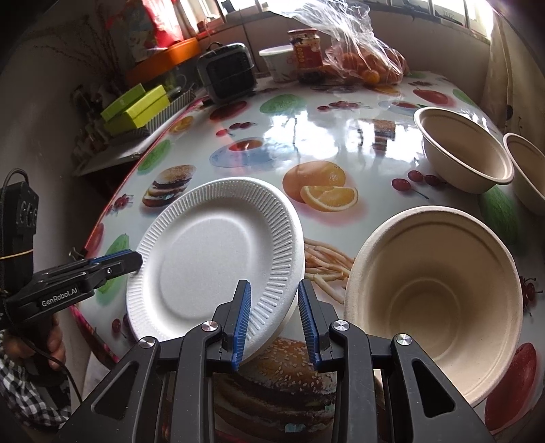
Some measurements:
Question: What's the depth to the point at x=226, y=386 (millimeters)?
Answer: About 120 mm.

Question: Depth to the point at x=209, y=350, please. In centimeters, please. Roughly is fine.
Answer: The point at x=209, y=350 sits about 7 cm away.

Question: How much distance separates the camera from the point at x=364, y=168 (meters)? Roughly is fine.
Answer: Close to 0.20 m.

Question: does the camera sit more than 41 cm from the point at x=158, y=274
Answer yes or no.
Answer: no

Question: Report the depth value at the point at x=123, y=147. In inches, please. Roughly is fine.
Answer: Approximately 20 in.

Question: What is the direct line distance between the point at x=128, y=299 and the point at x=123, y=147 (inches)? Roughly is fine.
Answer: Approximately 24 in.

